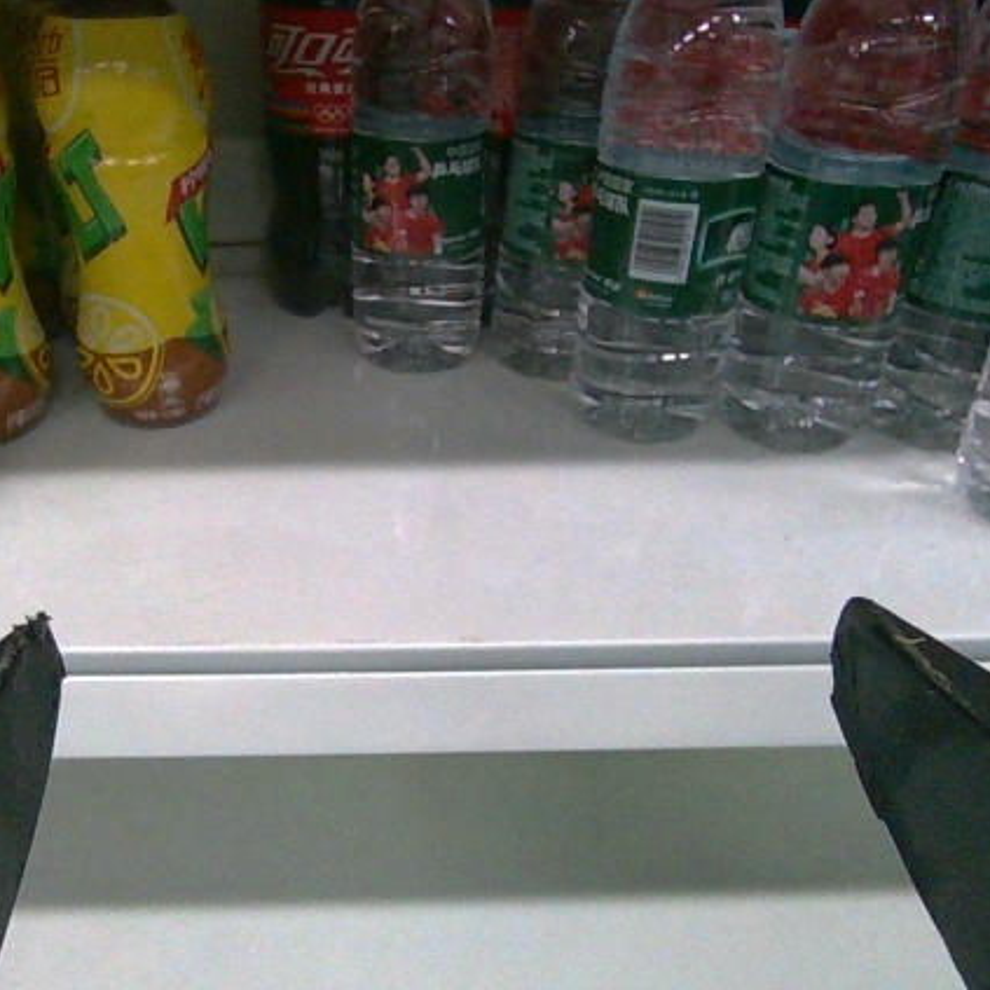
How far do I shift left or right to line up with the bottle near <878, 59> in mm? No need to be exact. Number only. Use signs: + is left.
-174

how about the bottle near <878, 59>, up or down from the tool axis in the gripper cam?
up

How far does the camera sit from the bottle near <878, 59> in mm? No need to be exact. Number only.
323

